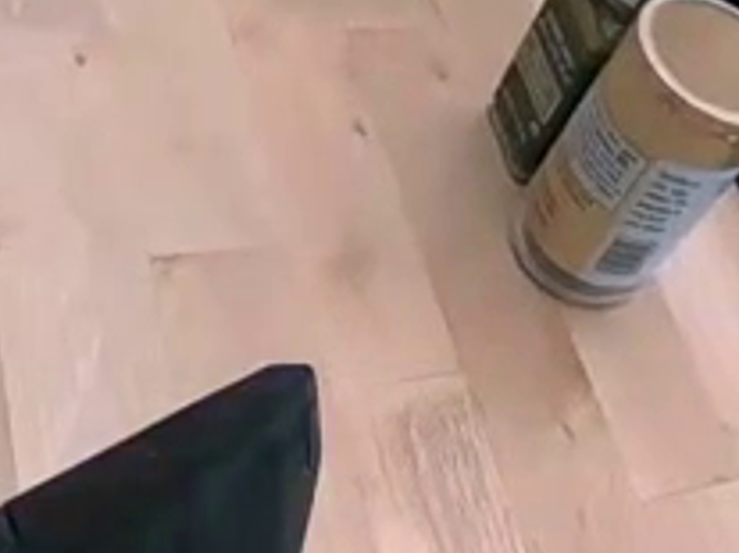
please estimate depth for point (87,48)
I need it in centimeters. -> About 43.1 centimeters.
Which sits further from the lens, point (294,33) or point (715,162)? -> Point (294,33).
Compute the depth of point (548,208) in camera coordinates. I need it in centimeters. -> About 41.1 centimeters.
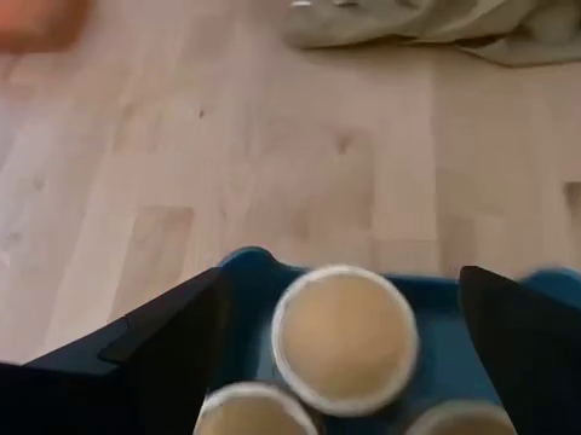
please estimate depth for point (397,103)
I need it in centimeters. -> About 33.6 centimeters.
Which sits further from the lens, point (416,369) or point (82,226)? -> Point (82,226).
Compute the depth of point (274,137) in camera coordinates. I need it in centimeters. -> About 33.6 centimeters.
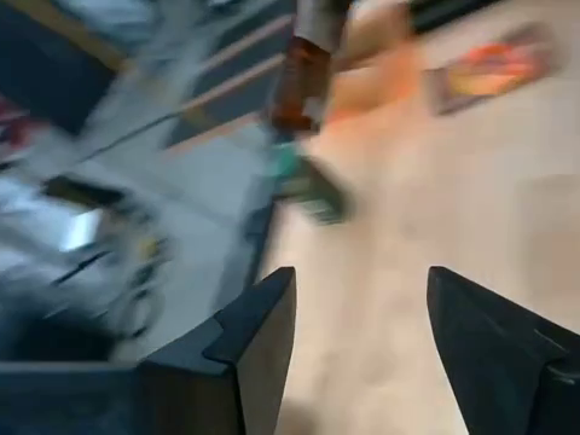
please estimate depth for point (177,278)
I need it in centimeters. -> About 226.8 centimeters.
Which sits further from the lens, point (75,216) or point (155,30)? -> Point (155,30).
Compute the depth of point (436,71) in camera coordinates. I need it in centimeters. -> About 48.0 centimeters.
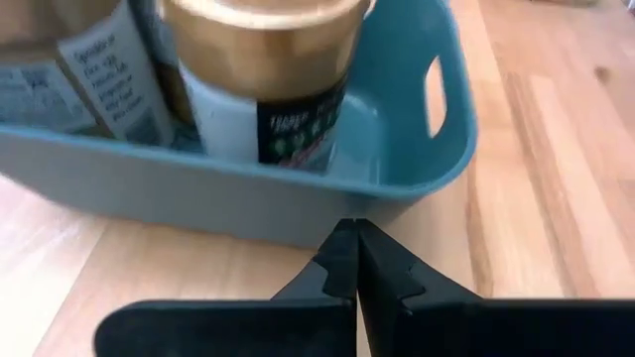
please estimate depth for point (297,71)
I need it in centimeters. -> About 9.6 centimeters.
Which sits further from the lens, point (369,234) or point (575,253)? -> Point (575,253).
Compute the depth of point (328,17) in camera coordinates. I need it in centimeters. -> About 8.5 centimeters.
